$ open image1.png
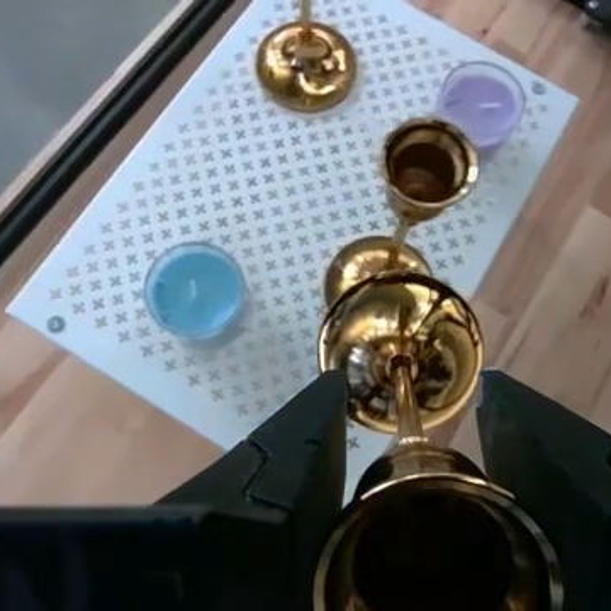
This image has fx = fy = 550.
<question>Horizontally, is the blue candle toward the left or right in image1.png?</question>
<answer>left</answer>
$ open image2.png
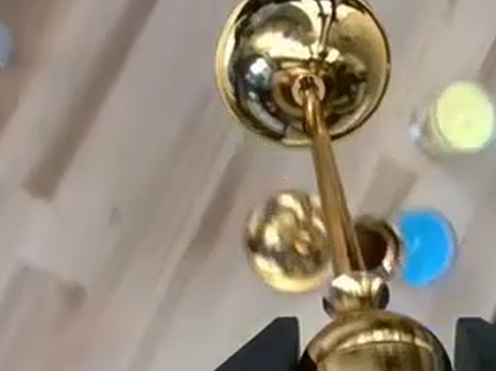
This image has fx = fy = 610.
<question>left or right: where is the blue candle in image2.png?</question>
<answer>right</answer>
